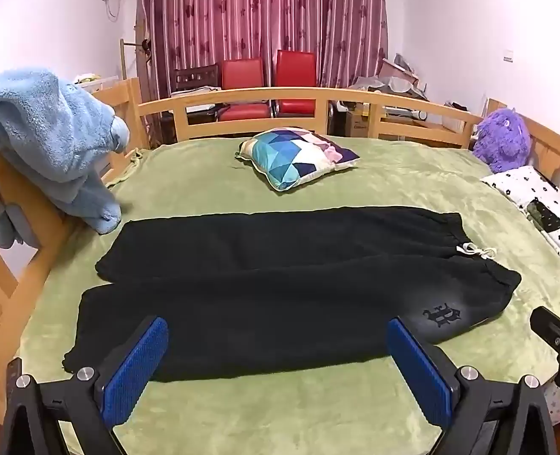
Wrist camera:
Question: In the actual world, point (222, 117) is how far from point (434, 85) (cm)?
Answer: Roughly 180.2 cm.

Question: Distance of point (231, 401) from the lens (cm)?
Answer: 30.1 cm or so.

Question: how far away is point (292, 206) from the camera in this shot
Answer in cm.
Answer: Its depth is about 72.2 cm.

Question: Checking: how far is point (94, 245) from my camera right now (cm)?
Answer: Point (94, 245) sits about 57.8 cm away.

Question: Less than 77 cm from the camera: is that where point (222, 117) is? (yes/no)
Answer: no

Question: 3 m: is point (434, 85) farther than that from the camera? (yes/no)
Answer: no

